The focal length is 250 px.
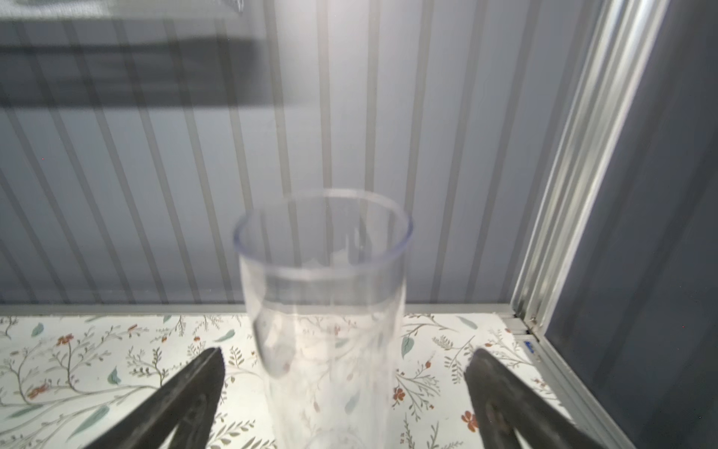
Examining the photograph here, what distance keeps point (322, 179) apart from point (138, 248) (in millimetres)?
307

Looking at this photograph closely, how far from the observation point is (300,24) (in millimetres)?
275

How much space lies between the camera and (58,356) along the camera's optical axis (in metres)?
0.318

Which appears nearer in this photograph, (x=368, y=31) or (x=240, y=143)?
(x=368, y=31)

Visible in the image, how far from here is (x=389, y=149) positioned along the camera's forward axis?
0.325m

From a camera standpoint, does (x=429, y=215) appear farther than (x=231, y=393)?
Yes

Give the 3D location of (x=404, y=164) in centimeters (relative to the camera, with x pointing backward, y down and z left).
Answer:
(-33.3, -6.8, -7.7)

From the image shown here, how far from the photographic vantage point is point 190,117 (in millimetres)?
314

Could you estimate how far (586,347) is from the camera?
1.043 feet

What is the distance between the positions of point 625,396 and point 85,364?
624mm

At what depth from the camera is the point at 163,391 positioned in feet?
0.233

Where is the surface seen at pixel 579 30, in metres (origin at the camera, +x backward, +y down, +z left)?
(-0.274, -0.192, -0.255)

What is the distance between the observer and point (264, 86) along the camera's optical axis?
299 mm

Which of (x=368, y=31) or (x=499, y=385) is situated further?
(x=368, y=31)

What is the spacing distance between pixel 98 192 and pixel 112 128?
0.096 m

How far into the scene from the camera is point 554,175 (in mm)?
331

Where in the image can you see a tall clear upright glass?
[322,271]

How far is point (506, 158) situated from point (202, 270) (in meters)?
0.470
